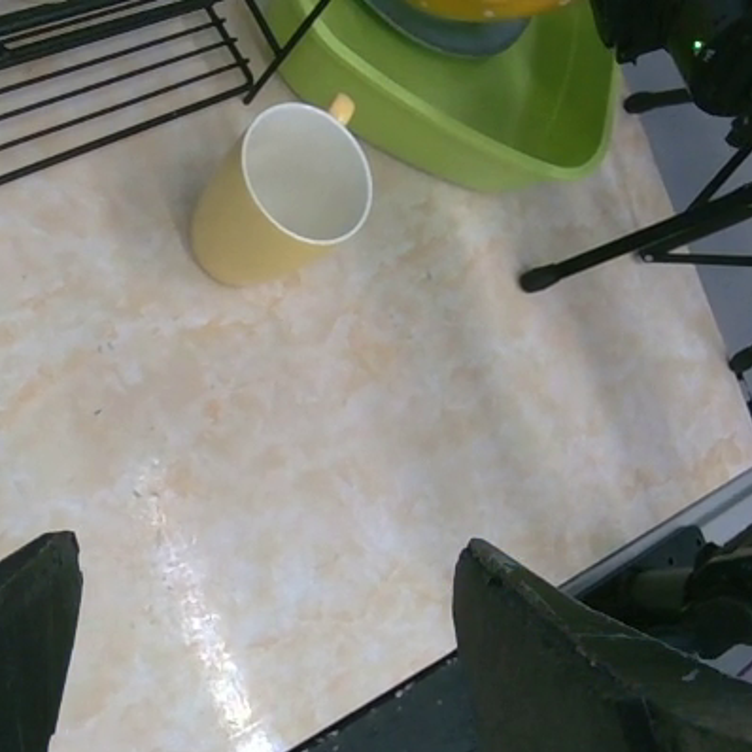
In this image, is the yellow mug at 293,184 narrower than 20 centimetres?
Options: Yes | No
Answer: Yes
What's the range from the camera to the yellow mug at 293,184?
Options: 25.8 centimetres | 13.6 centimetres | 48.9 centimetres
Answer: 48.9 centimetres
